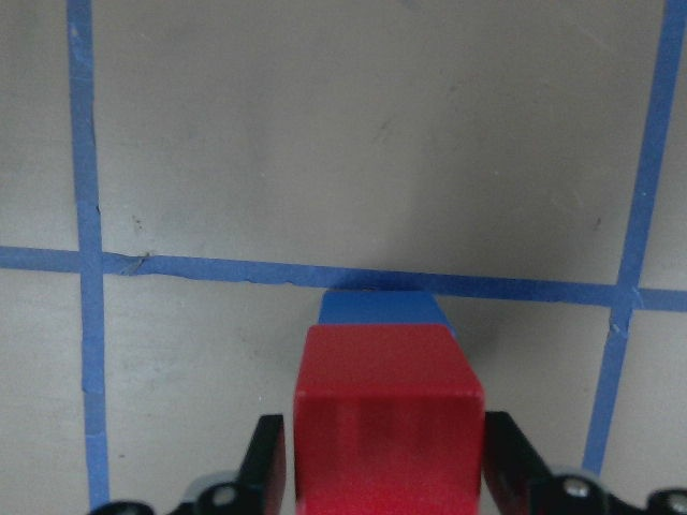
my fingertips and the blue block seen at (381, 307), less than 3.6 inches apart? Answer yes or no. Yes.
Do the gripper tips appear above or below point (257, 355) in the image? Below.
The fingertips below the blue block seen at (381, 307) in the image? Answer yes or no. Yes.
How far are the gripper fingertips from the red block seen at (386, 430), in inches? ~1.3 inches.
